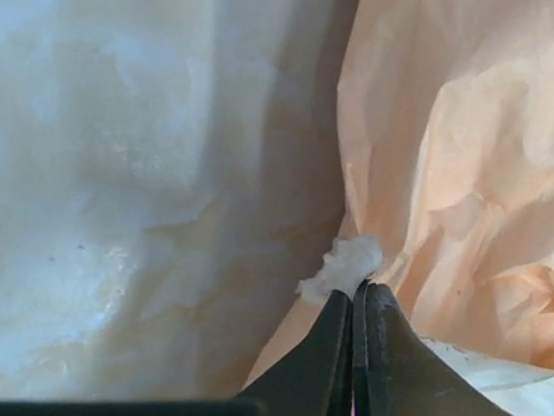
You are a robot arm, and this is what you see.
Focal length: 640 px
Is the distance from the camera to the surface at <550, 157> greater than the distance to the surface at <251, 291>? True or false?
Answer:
False
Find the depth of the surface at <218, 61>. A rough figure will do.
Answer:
0.21 m
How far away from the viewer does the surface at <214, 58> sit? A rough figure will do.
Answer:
0.21 m
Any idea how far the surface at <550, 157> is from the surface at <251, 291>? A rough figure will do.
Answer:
0.11 m
